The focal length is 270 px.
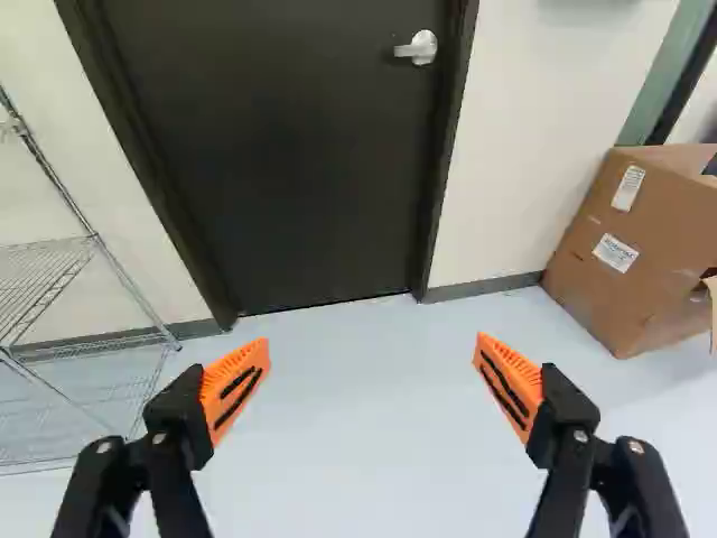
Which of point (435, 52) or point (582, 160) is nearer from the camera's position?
point (435, 52)

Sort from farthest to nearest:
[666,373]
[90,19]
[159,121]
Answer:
[666,373] → [159,121] → [90,19]

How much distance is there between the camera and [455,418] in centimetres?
93.3

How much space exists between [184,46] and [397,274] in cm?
106.9

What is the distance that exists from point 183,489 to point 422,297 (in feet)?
4.14

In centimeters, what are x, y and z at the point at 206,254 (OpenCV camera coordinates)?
(-63.7, -10.7, 106.1)

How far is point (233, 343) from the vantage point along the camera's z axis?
1.17 meters

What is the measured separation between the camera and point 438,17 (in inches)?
29.66

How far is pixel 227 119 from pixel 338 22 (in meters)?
0.43

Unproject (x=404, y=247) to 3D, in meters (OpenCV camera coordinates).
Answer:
(0.170, -0.160, 1.231)

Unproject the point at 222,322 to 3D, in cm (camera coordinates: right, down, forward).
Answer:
(-63.8, 17.6, 117.9)

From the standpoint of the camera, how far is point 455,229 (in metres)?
1.13

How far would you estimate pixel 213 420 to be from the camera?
12.3 cm

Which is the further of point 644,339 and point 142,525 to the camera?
point 644,339

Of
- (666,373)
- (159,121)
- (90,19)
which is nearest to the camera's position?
(90,19)

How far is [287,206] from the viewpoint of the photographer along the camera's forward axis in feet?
3.37

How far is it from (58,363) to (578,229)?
7.546 feet

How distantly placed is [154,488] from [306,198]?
1024 mm

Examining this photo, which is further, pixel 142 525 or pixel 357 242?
pixel 357 242

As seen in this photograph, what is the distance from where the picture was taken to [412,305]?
133.6cm

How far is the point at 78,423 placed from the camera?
2.953ft

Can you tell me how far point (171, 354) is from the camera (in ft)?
3.70

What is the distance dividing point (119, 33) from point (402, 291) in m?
1.30
